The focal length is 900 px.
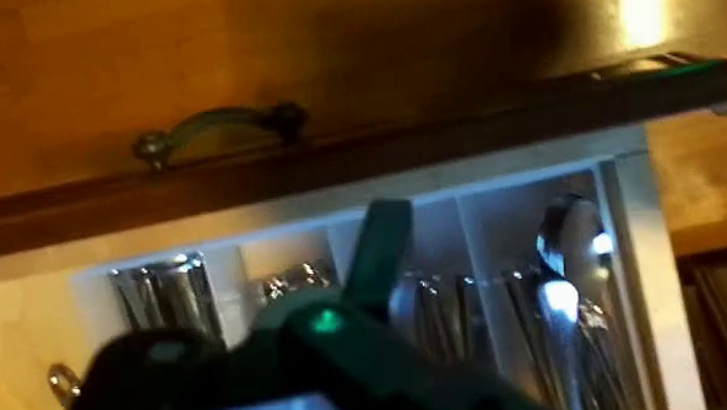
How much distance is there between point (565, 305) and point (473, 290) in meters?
0.048

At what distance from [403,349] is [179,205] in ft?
1.106

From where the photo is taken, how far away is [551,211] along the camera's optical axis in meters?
0.446

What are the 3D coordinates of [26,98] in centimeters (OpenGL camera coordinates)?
(-49.3, 16.0, -140.1)

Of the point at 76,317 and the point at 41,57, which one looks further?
the point at 41,57

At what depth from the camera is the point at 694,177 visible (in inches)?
46.75

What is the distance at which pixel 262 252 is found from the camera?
1.656 ft

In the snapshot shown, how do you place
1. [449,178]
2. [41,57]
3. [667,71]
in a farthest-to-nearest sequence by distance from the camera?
[41,57] → [449,178] → [667,71]

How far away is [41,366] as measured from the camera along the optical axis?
1.885 ft

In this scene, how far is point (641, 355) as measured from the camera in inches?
17.27

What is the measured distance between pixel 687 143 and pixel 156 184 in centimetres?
91.3

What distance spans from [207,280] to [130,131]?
91.6cm

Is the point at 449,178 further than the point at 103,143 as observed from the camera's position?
No

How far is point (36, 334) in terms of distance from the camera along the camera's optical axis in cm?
57.0

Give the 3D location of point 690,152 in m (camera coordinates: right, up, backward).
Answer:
(0.447, 0.070, -1.183)

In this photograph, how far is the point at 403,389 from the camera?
97 millimetres

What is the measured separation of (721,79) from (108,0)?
1138 mm

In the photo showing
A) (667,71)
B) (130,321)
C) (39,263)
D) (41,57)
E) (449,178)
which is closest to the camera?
(667,71)

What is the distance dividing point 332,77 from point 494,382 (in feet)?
3.954

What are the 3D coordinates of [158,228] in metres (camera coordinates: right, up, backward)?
(-0.094, -0.010, -0.437)

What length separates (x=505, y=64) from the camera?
4.014 ft

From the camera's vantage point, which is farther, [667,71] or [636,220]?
[636,220]

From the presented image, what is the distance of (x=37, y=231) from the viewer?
451 mm
